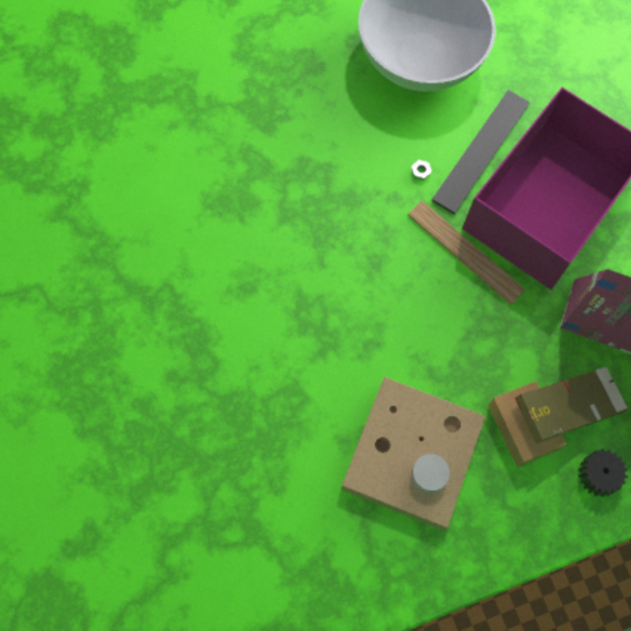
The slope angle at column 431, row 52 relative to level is 0°.
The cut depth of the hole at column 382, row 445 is 1.5 cm.
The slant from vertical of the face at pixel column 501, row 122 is 90°.
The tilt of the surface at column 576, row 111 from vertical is 0°.
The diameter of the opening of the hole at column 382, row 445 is 1.3 cm.
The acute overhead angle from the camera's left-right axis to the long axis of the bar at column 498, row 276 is 44°.
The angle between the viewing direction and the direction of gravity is 20°.
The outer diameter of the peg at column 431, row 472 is 3.0 cm.
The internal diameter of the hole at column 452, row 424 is 1.5 cm.
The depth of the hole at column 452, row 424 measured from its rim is 0.8 cm.
